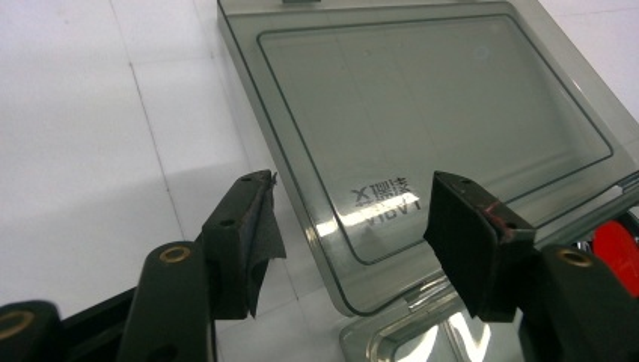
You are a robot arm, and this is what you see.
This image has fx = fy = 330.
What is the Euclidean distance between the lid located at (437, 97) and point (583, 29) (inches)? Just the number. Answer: 6.7
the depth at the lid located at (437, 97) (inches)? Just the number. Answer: 6.8
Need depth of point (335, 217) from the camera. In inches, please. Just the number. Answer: 5.3
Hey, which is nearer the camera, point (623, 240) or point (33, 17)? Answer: point (33, 17)
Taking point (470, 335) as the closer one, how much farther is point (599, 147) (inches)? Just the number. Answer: 2.8
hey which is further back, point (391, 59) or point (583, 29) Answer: point (583, 29)
